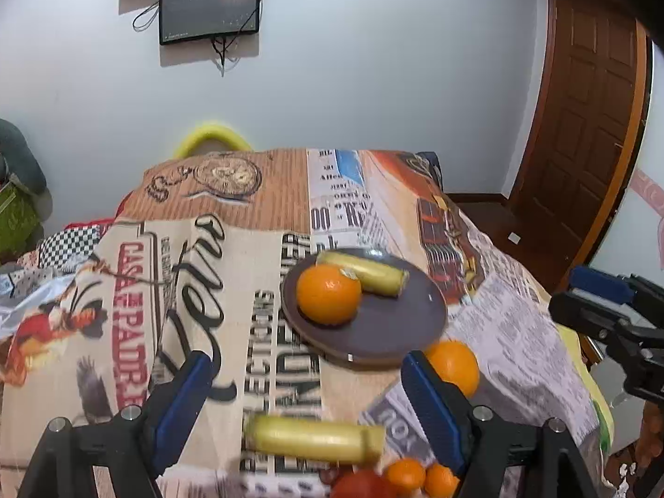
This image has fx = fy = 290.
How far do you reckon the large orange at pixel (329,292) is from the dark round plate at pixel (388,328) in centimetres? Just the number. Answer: 8.5
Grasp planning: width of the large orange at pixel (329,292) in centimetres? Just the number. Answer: 6.5
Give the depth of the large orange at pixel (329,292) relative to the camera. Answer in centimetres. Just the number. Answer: 27.6
